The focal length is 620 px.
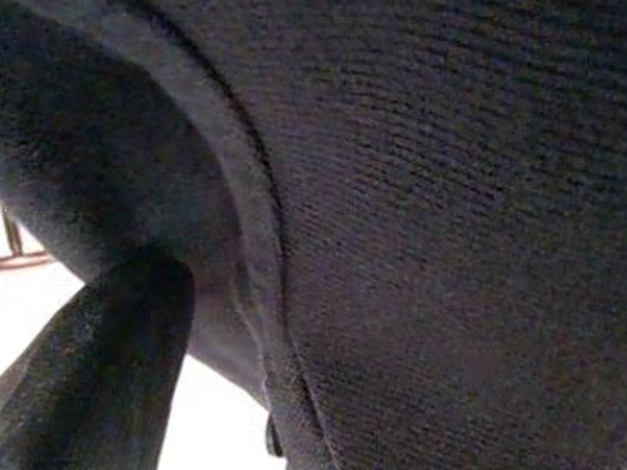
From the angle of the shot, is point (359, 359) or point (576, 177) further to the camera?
point (359, 359)

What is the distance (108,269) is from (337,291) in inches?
1.33

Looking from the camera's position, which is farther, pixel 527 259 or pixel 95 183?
pixel 95 183

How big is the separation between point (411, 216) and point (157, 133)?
4.1 centimetres

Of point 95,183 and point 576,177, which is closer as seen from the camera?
point 576,177

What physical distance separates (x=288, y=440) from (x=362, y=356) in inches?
1.39

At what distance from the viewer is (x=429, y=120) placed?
55 mm

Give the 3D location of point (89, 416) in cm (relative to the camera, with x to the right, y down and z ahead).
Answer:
(-2.3, 1.8, 6.4)

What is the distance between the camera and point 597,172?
0.053 meters

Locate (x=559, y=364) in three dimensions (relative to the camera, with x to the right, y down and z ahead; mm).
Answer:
(26, 14, 64)

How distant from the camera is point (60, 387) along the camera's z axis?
0.064 meters

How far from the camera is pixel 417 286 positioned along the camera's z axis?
65 millimetres

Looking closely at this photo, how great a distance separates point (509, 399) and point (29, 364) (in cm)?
5.3

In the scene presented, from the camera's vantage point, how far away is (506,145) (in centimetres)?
5.4

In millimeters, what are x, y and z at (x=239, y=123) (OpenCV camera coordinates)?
(-7, -11, 61)

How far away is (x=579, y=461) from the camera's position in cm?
7.2

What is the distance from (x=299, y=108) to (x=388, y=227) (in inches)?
0.57

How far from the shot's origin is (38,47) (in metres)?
0.074

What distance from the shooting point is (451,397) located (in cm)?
7.5

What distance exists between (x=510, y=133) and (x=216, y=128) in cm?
2.9

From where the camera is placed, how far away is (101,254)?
0.093m
